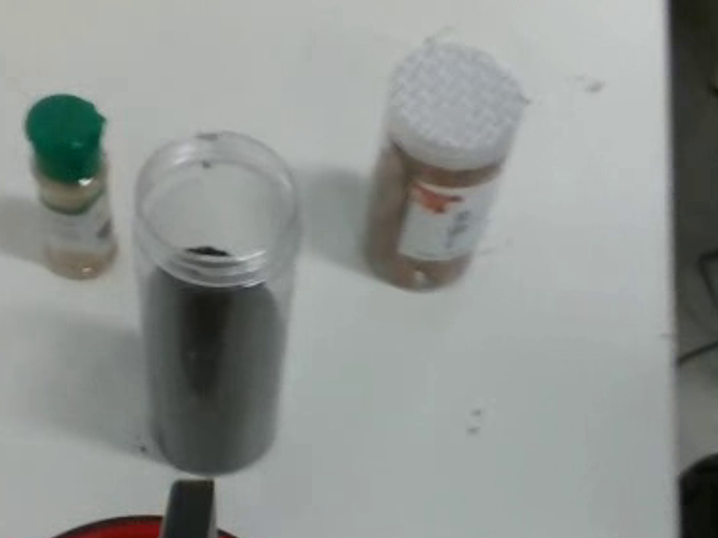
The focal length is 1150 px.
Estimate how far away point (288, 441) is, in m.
0.578
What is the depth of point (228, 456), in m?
0.550
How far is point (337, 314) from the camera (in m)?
0.616
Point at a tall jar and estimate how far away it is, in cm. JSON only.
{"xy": [215, 234], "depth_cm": 42.5}
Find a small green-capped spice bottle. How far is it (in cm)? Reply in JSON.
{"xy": [62, 123], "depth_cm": 53.9}
